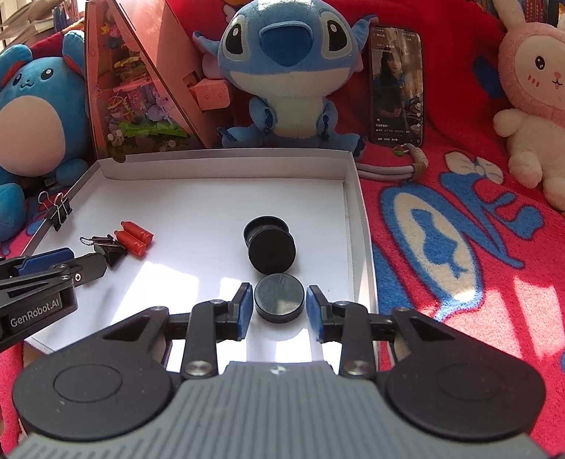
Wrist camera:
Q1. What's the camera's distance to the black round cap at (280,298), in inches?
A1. Approximately 6.7 in.

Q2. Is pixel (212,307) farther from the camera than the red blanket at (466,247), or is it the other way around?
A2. The red blanket at (466,247) sits farther back.

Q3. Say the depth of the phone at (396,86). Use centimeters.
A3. The depth is 29.1 cm.

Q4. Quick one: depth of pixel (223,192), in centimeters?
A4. I'd say 26.0 cm.

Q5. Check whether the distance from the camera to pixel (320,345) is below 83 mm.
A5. no

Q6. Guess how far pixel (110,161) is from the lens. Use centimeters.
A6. About 27.7 cm.

